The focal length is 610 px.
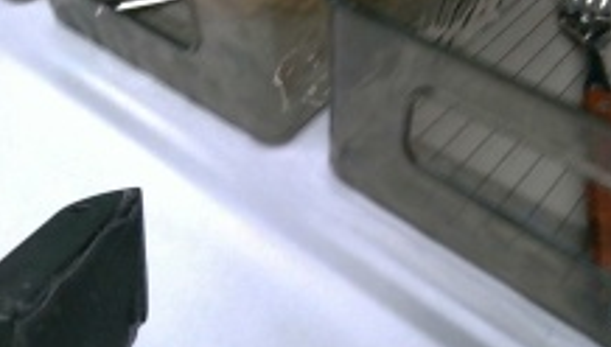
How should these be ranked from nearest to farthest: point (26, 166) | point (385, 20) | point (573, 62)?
point (385, 20), point (26, 166), point (573, 62)

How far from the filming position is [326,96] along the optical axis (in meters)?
0.244

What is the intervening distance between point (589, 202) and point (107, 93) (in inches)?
7.74

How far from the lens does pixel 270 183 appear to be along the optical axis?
226 millimetres

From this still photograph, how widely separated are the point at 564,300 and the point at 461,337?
0.106 feet

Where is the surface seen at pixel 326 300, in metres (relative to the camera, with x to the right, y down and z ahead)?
(0.007, 0.041, 0.194)

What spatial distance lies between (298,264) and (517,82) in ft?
0.309

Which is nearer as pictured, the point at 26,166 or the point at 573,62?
the point at 26,166

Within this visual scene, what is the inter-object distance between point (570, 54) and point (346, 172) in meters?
0.122

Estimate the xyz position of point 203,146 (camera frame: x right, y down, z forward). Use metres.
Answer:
(-0.040, -0.010, 0.240)

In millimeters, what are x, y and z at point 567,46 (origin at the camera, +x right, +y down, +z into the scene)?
(116, -57, 267)

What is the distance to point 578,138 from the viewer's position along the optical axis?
0.141 m

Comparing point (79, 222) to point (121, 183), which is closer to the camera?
point (79, 222)

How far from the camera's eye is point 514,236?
17.6 centimetres

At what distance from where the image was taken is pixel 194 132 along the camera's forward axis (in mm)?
245

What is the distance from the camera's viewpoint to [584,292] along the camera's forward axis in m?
0.169

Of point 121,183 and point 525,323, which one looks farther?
point 121,183

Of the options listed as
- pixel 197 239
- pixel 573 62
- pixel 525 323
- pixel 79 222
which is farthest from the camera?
pixel 573 62

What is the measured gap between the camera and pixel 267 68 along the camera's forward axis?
0.692 feet

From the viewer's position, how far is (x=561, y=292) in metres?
0.175

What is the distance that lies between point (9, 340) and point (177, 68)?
0.641ft

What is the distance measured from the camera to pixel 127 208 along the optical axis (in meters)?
0.089

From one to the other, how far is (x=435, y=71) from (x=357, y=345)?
0.085 m
